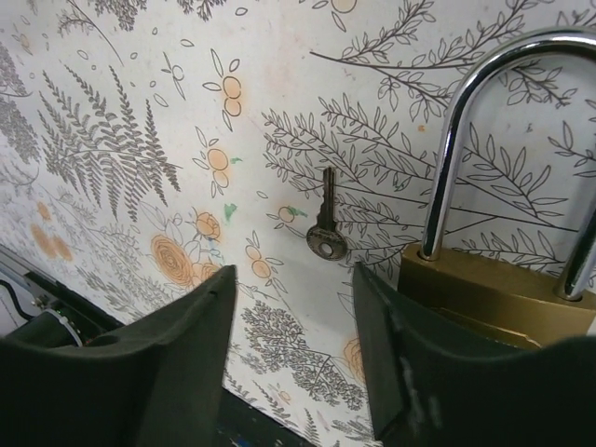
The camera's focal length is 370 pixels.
fingertips to the thin steel shackle under 50 mm? Return a boolean.
Answer:
false
My fingers vs the brass padlock: how far apart, left to right?
Answer:
68 mm right
Work out how far left or right the thin metal key is from the claw.
Answer:
14 mm right
How far forward is the thin metal key, measured from the fingertips along where the gripper points?
Answer:
16 mm
